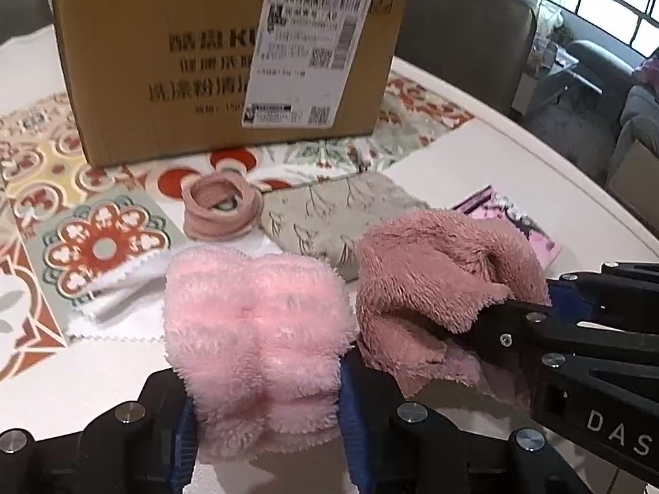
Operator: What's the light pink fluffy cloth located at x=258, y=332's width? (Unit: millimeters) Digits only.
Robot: 45
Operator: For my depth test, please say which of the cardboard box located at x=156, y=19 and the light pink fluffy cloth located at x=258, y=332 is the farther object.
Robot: cardboard box
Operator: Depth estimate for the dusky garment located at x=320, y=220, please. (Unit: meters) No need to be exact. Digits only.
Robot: 0.23
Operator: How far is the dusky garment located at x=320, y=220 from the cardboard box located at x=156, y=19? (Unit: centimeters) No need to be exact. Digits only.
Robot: 15
